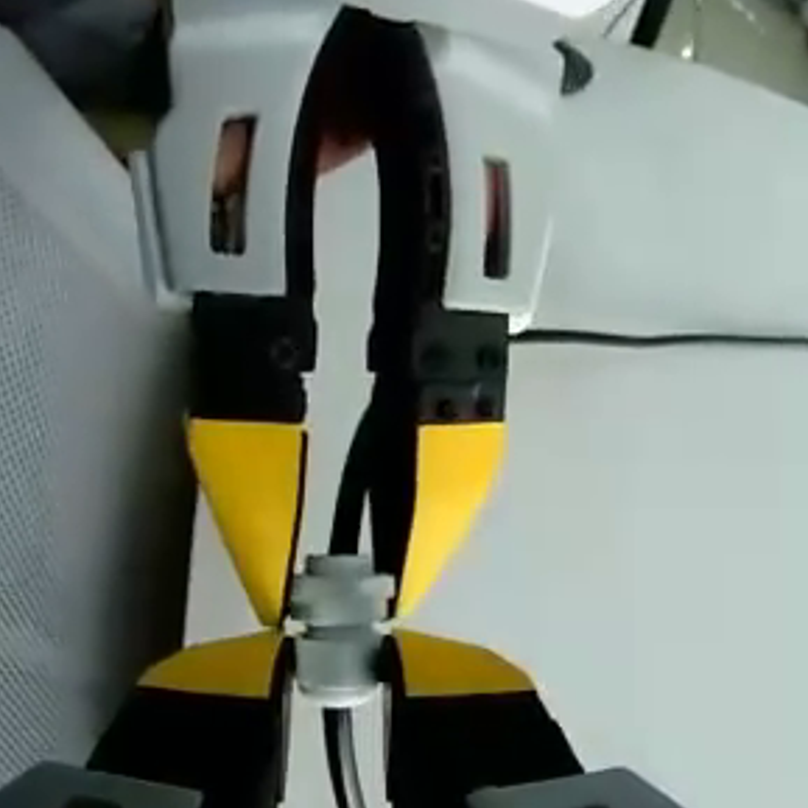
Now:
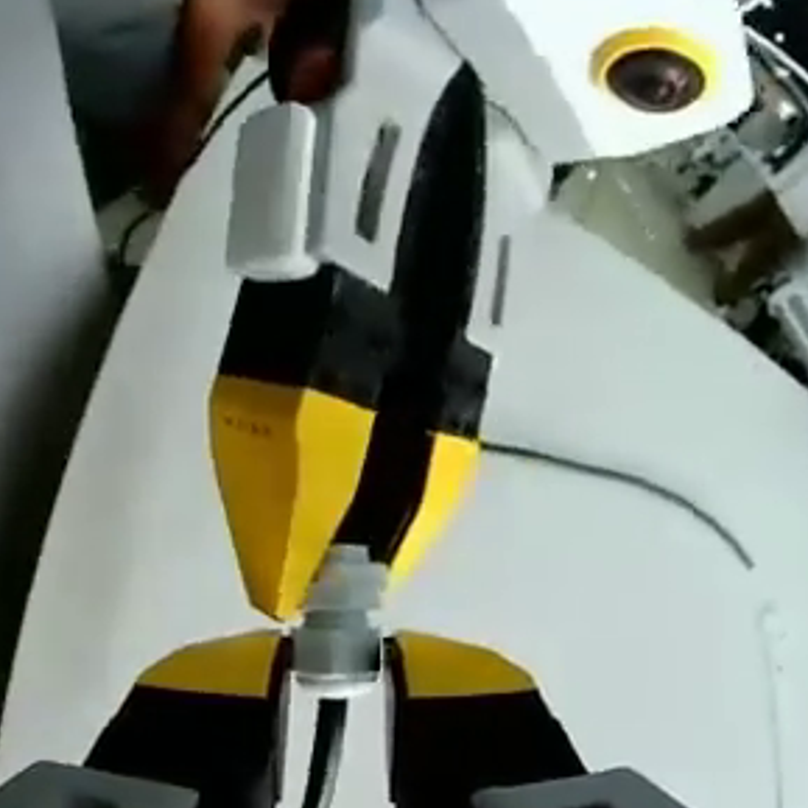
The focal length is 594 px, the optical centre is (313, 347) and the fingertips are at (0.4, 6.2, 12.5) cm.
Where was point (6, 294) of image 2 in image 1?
[99, 321]
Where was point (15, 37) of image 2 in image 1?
[4, 93]
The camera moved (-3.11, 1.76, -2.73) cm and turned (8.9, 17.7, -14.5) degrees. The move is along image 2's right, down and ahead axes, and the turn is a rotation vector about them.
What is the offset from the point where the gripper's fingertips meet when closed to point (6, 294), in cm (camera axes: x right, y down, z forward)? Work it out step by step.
In image 1: (99, 321)
Lens distortion: too large to triangulate
Estimated depth ≈ 25.2 cm
Right of the camera ≈ -14.4 cm
Down from the camera ≈ -2.5 cm
From the fingertips = (right, down, depth) - fingertips = (-14.4, -2.5, 25.2) - (0.4, 6.2, 12.5) = (-14.8, -8.7, 12.7) cm
Would the fingertips close on that exact spot? no
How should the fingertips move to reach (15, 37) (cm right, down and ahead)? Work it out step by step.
In image 1: (4, 93)
Lens distortion: too large to triangulate
Estimated depth ≈ 20.9 cm
Right of the camera ≈ -13.0 cm
Down from the camera ≈ -13.5 cm
From the fingertips = (right, down, depth) - fingertips = (-13.0, -13.5, 20.9) - (0.4, 6.2, 12.5) = (-13.4, -19.7, 8.4) cm
Would the fingertips close on that exact spot? no
